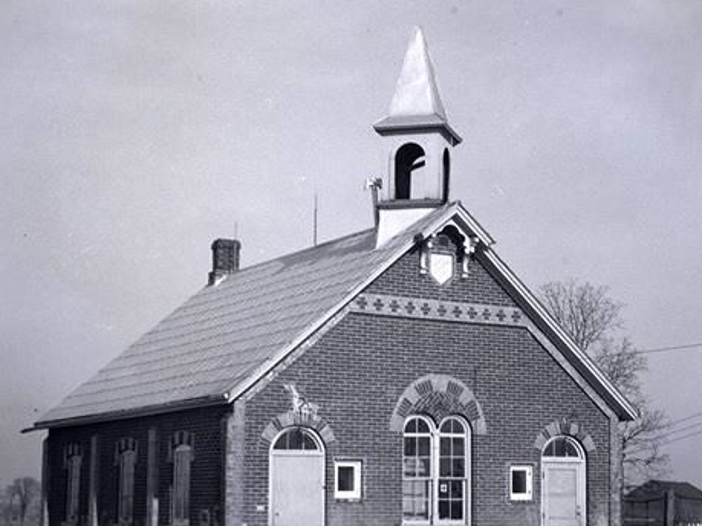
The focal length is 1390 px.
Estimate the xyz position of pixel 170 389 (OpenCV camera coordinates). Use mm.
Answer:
(-3822, 2681, 29710)

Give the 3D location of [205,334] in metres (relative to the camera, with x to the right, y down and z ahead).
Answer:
(-3.36, 1.65, 32.39)

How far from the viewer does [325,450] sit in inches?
1052

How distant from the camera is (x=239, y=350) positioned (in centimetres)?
2864

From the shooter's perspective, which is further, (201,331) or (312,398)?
(201,331)

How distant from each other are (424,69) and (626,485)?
24867 millimetres

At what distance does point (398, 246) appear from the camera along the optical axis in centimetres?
2827

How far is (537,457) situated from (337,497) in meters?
4.95

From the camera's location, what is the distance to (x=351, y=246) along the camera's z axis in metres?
31.5

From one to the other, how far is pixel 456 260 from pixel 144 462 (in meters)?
7.96

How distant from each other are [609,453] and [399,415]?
5458 millimetres

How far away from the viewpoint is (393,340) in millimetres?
27874

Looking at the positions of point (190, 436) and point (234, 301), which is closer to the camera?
point (190, 436)

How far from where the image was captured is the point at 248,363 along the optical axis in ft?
88.5

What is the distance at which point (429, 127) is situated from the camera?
2997cm

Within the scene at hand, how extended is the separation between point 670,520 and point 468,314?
6.24 m

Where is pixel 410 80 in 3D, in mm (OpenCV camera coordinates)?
(1325, -4055, 30806)

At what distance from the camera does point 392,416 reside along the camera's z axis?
27495 millimetres

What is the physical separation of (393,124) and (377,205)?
180 cm

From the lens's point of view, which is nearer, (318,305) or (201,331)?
(318,305)

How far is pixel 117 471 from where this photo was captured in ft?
103
